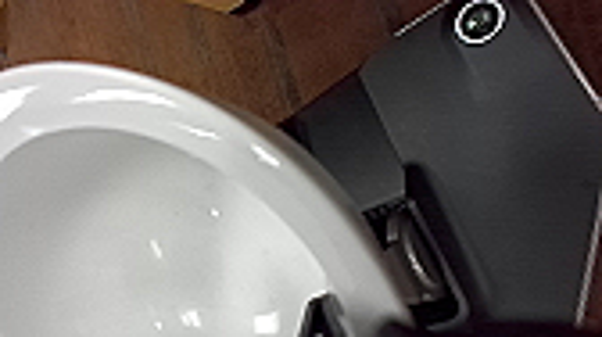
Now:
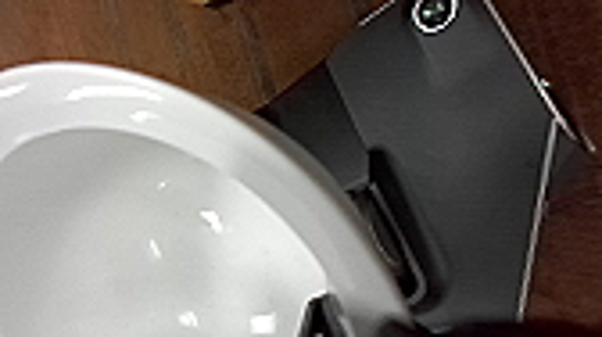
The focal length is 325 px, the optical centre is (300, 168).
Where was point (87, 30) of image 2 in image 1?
[112, 38]
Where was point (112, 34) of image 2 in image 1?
[137, 41]
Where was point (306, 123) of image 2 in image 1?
[336, 135]
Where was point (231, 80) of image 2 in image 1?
[254, 87]
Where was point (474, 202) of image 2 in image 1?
[522, 223]
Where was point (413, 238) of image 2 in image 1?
[455, 259]
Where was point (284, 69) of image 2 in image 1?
[309, 77]
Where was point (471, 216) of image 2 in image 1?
[518, 238]
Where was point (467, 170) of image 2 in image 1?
[514, 189]
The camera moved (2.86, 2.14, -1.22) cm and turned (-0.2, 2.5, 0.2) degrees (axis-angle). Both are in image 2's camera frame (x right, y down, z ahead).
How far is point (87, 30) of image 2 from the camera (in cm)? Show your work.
Match in image 1: (112, 38)
Lens distortion: small
With the camera's turn undone = (112, 38) rotated by (0.2, -2.5, -0.2) degrees = (92, 34)
Parallax in x = 92 - 87 = 5 px, too small to triangulate
Estimated depth ≈ 135.0 cm
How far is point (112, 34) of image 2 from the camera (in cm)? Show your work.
Match in image 1: (137, 41)
Lens distortion: small
With the camera's turn undone = (137, 41) rotated by (0.2, -2.5, -0.2) degrees = (118, 37)
Parallax in x = 118 - 112 = 6 px, too small to triangulate
Estimated depth ≈ 126.2 cm
